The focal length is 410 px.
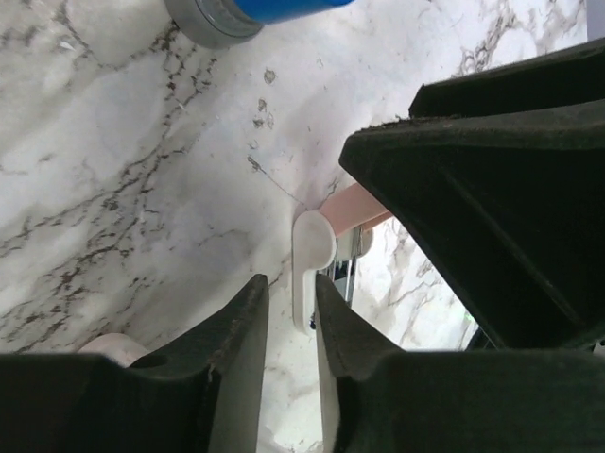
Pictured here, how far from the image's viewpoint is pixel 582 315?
89mm

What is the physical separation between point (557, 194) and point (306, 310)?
12.2 centimetres

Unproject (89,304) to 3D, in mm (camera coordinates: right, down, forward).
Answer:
(-70, 26, 134)

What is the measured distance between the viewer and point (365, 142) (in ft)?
0.392

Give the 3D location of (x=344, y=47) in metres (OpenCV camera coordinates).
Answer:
(0.019, -0.082, 0.189)

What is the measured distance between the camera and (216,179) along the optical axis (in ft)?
0.516

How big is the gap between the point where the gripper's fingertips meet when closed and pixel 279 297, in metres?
0.043

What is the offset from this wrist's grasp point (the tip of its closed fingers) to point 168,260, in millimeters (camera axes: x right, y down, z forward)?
(-45, -8, 1)

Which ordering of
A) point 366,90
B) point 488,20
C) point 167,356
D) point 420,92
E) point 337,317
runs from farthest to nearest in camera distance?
point 488,20 > point 366,90 > point 420,92 > point 337,317 > point 167,356

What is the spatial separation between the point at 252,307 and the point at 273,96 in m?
0.095

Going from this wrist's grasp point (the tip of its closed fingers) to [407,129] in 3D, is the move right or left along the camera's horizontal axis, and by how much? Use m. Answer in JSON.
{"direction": "right", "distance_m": 0.033}

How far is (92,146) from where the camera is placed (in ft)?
0.417

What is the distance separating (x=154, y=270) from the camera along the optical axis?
14.7cm

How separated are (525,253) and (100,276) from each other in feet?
0.414

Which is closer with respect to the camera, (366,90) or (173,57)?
(173,57)

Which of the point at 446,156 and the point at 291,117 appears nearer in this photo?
the point at 446,156

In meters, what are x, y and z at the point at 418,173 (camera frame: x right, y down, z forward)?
(0.032, -0.015, 0.113)

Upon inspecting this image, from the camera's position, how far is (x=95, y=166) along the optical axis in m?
0.129

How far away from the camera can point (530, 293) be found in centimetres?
10.5

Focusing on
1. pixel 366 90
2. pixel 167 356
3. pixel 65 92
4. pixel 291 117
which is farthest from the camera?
pixel 366 90

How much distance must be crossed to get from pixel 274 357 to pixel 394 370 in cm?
16.9

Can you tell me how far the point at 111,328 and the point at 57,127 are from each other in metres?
0.067

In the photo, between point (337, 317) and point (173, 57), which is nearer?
point (337, 317)

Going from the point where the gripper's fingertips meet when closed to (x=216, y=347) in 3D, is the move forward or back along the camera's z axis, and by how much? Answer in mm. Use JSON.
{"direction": "back", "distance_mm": 68}

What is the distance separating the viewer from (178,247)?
0.498 feet

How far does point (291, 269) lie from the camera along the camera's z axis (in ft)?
0.626

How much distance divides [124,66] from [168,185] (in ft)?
0.132
